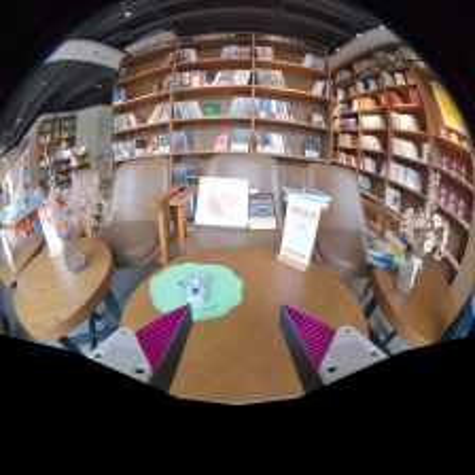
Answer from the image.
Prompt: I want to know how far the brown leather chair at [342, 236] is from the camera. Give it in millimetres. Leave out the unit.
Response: 1009

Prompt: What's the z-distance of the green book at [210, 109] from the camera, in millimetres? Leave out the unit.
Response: 1725

